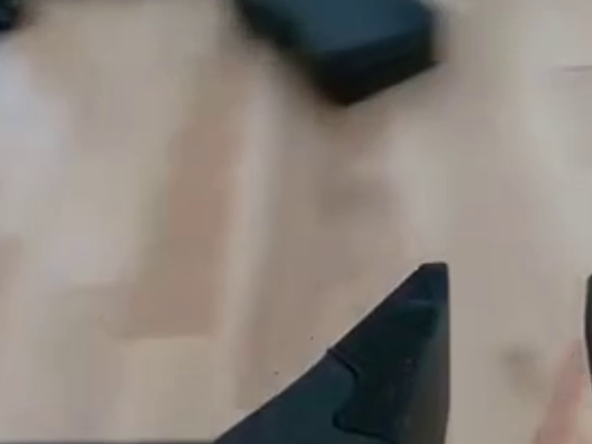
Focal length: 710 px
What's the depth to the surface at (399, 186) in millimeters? Around 375mm
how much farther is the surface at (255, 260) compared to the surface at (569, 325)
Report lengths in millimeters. Around 61mm
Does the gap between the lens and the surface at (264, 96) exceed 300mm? Yes
